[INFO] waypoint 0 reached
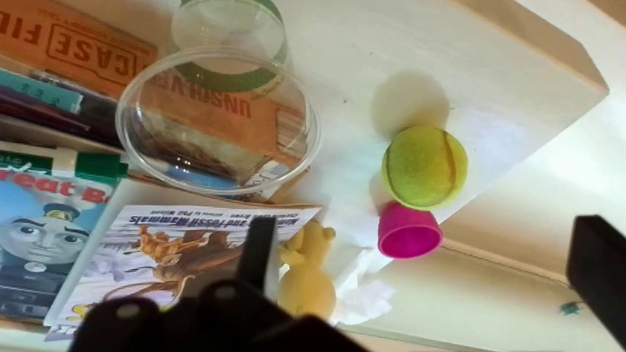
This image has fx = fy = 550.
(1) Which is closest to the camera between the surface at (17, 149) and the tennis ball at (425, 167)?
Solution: The surface at (17, 149)
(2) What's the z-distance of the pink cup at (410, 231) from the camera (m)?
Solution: 0.493 metres
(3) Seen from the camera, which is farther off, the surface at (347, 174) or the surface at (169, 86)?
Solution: The surface at (347, 174)
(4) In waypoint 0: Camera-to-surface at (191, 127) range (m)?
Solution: 0.329 metres
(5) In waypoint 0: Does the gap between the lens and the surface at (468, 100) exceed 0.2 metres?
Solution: Yes
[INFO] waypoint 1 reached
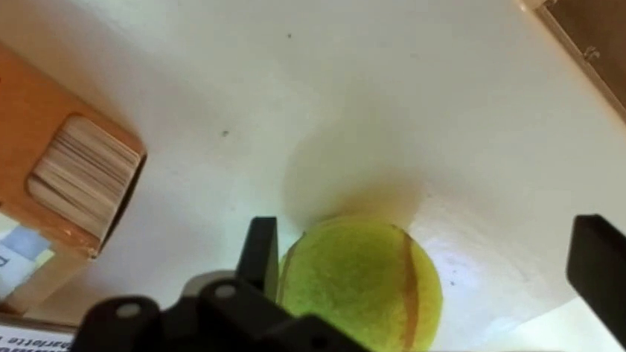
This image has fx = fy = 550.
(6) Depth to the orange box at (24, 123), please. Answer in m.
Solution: 0.168 metres
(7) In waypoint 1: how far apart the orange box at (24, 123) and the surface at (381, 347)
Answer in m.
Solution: 0.132 metres
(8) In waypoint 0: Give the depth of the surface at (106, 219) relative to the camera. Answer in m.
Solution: 0.363 metres
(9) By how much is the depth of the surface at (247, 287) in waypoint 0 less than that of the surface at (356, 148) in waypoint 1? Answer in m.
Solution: 0.085 metres
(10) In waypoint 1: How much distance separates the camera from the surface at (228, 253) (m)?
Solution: 0.243 metres
